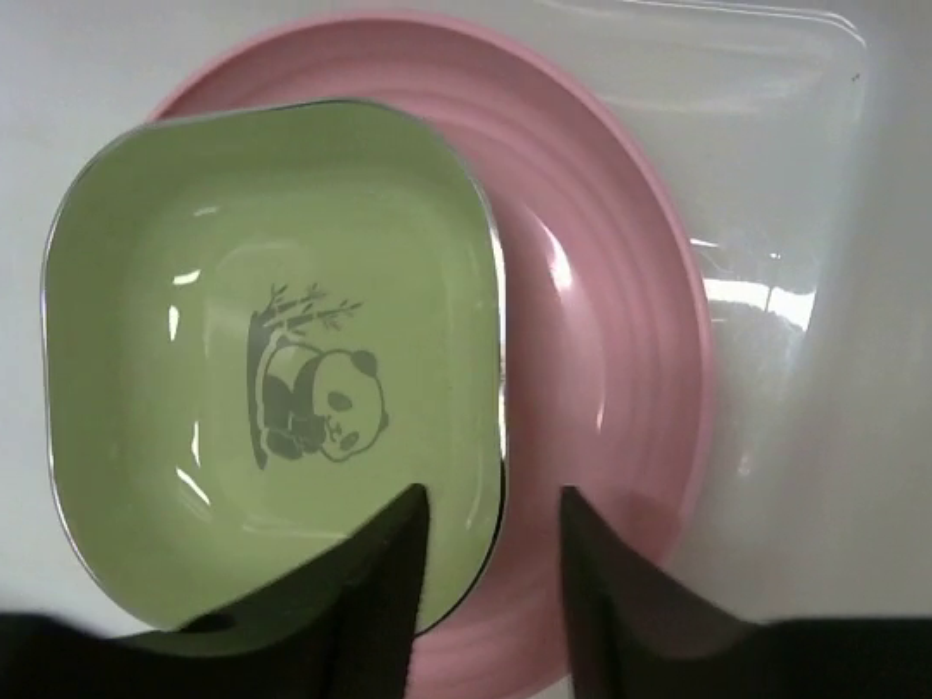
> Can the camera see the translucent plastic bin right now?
Yep.
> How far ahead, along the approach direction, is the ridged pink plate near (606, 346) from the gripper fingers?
Around 4.9 centimetres.
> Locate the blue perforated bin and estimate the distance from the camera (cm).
The camera can't see the blue perforated bin from here.
